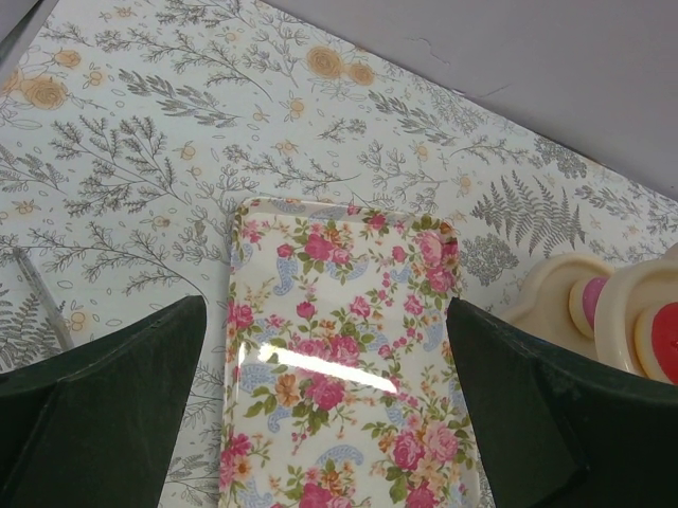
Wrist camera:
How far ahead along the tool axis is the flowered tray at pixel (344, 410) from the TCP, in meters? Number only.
0.04

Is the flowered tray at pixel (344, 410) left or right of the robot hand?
right

